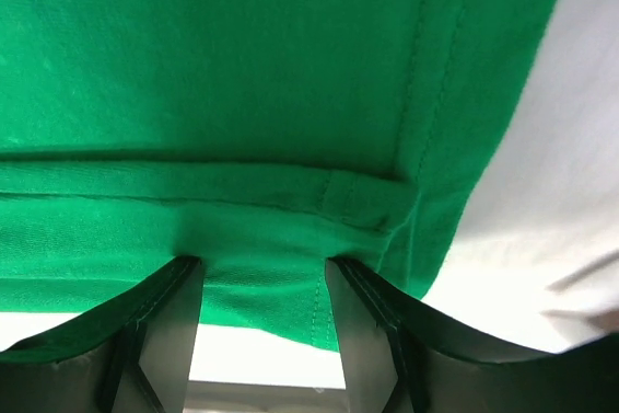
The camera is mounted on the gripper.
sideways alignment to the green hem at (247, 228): left: 0.1in
